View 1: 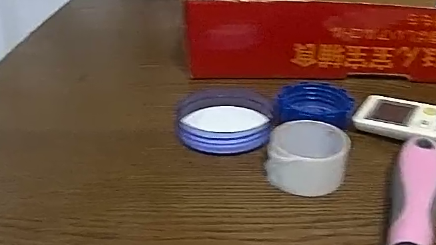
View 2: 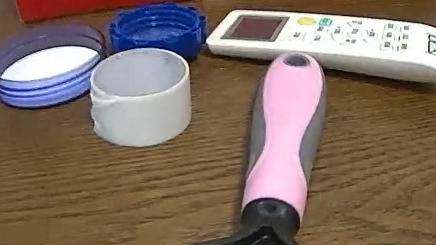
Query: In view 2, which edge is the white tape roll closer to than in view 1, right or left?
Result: Left
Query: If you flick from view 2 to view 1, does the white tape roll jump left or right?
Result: Right
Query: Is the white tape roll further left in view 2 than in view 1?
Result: Yes
